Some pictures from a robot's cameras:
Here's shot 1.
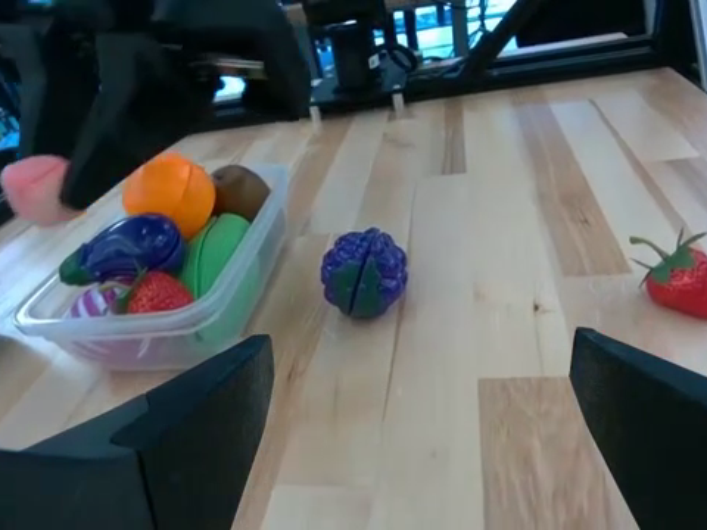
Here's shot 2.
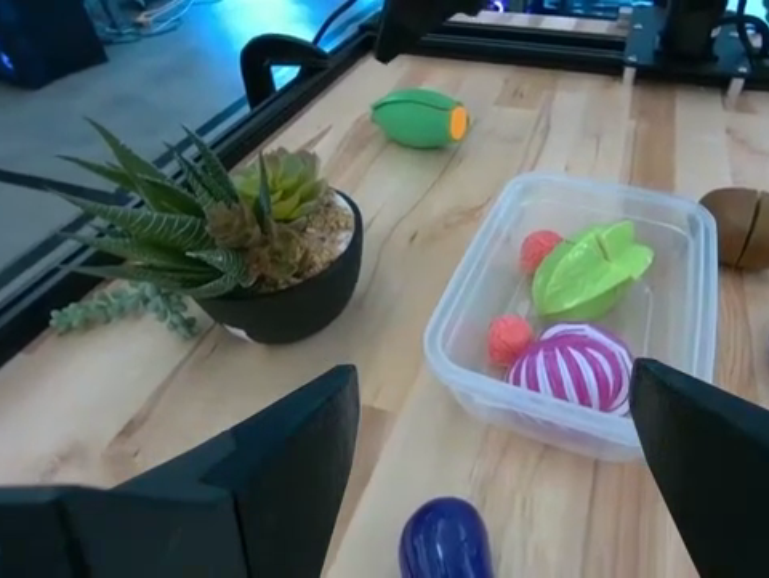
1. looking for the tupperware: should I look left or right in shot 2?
right
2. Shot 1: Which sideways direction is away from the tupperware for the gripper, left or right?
right
